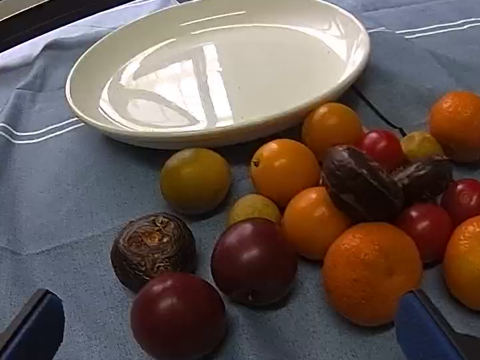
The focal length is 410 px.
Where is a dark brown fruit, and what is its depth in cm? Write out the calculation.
Position in the image: (155, 246)
Edges: (112, 264), (192, 234)
Size in the image = √((192 − 112)² + (264 − 234)²) = 85 px
Real size ≈ 4.2 cm
Distance = focal length × real size / size in the image = 410 × 4.2 / 85 = 20.3 cm
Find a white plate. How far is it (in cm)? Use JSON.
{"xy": [225, 68], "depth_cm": 34.8}
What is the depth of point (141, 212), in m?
0.240
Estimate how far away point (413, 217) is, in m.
0.176
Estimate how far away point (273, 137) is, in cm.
27.2
